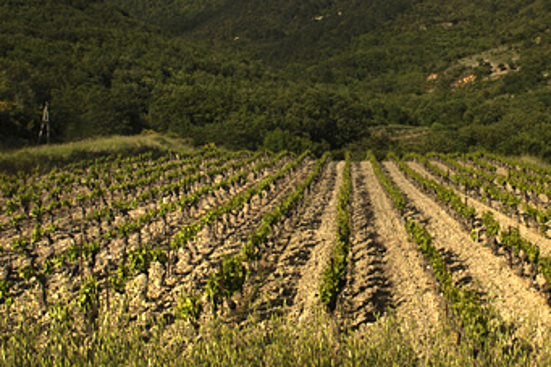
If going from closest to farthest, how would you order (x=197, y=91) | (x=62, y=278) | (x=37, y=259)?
(x=62, y=278)
(x=37, y=259)
(x=197, y=91)

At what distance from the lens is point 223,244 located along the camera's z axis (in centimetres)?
1728

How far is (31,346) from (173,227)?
15447 millimetres

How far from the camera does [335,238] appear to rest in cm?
1745

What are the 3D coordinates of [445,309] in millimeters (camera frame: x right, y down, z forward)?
(3570, 2534, 9960)

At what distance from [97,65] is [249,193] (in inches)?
2445

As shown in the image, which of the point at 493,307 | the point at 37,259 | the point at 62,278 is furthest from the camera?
the point at 37,259

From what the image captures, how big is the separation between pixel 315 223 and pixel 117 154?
31.2 metres

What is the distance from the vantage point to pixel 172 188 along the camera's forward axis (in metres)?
29.4

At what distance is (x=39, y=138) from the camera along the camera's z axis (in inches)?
2319

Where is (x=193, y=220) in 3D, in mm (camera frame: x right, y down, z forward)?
(-3066, 1277, 21560)

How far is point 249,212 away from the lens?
76.8 ft

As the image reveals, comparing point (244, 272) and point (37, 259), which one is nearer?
point (244, 272)

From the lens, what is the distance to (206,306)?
1073 centimetres

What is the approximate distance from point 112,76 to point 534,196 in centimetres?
6975

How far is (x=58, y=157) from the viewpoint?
4229 cm

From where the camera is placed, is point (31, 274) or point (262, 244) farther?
point (262, 244)

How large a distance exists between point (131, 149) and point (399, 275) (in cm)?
4244

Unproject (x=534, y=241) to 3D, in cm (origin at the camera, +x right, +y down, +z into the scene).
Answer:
(897, 203, 1568)

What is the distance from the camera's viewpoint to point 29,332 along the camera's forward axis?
499cm

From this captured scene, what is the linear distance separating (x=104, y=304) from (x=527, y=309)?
326 inches

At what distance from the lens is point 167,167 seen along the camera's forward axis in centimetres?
4234

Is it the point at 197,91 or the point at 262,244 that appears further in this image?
the point at 197,91
